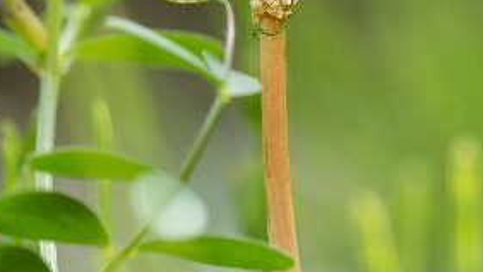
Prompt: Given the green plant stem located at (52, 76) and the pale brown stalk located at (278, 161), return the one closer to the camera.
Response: The pale brown stalk.

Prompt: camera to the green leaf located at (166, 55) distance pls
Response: Roughly 13.0 inches.

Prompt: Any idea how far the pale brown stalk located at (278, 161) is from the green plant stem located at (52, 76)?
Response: Roughly 2.4 inches.

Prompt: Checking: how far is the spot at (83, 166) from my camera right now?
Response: Roughly 11.6 inches.

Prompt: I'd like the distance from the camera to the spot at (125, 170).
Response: Roughly 11.6 inches.

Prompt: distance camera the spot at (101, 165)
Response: Roughly 11.6 inches.

